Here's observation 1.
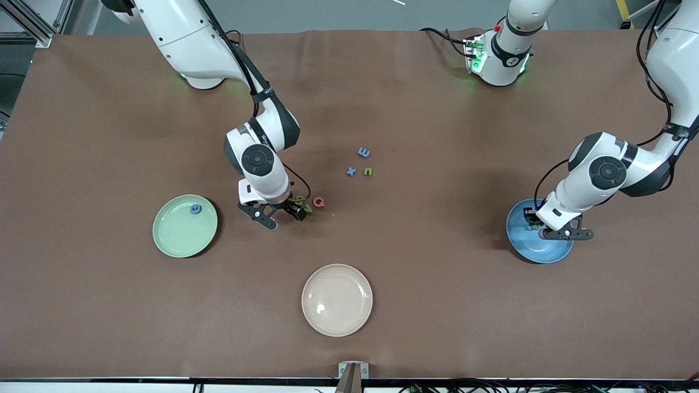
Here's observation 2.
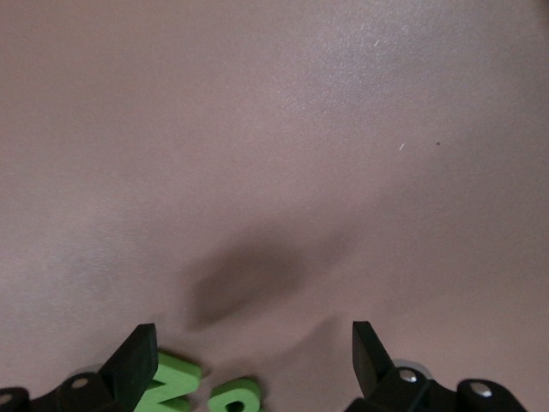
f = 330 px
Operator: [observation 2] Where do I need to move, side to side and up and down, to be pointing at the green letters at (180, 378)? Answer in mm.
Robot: Left 37 millimeters, down 25 millimeters
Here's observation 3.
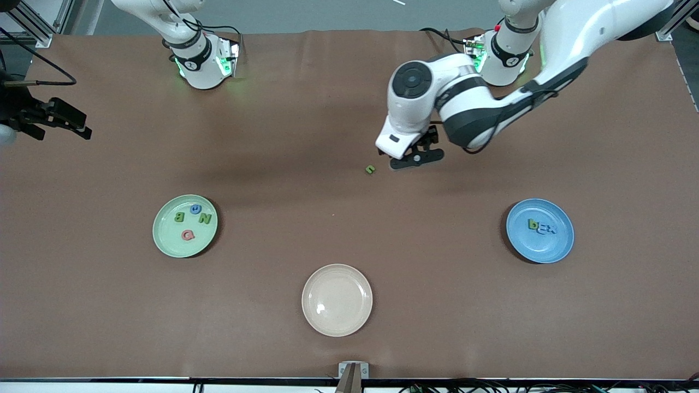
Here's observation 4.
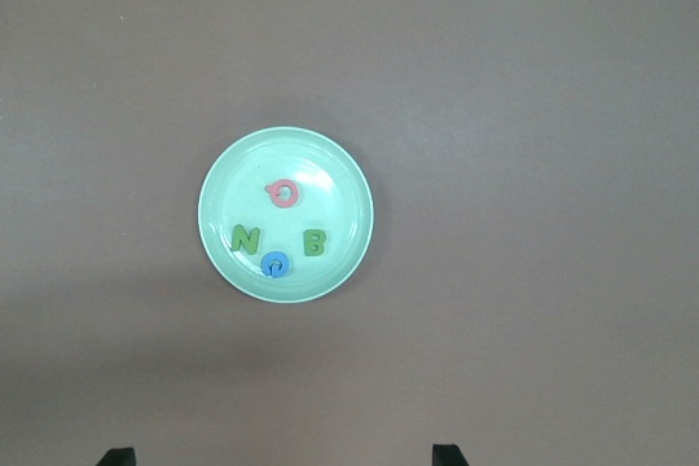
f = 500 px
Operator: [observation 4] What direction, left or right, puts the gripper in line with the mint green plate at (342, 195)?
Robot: Right
